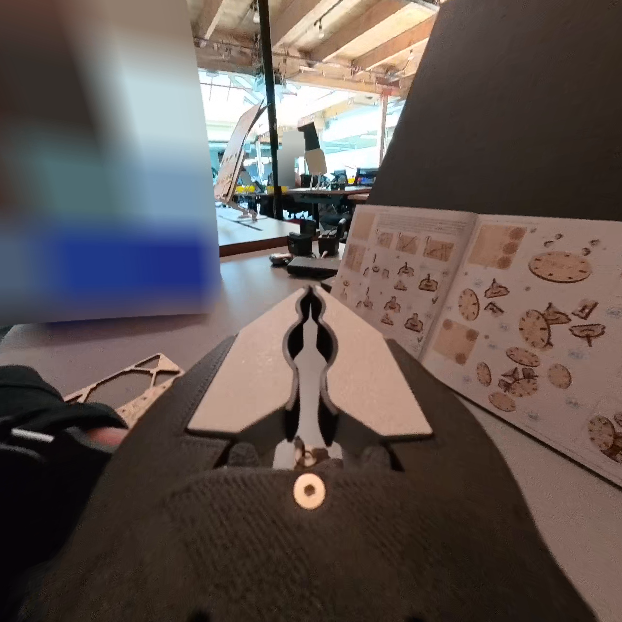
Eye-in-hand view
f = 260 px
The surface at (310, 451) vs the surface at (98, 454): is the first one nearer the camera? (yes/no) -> No.
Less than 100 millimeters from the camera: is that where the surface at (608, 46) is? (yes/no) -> No.
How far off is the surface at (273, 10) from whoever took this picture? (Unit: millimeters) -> The surface at (273, 10) appears at a camera distance of 4312 millimeters.
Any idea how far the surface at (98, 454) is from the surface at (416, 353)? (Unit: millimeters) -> The estimated distance from the surface at (416, 353) to the surface at (98, 454) is 283 millimeters.
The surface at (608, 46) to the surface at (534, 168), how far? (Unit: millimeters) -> The vector from the surface at (608, 46) to the surface at (534, 168) has a length of 94 millimeters.
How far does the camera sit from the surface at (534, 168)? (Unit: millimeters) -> The camera is separated from the surface at (534, 168) by 239 millimeters.
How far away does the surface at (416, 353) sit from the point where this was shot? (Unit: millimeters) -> The camera sees the surface at (416, 353) at a depth of 298 millimeters.
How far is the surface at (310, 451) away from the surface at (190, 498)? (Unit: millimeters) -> Between the surface at (310, 451) and the surface at (190, 498), the distance is 169 millimeters.
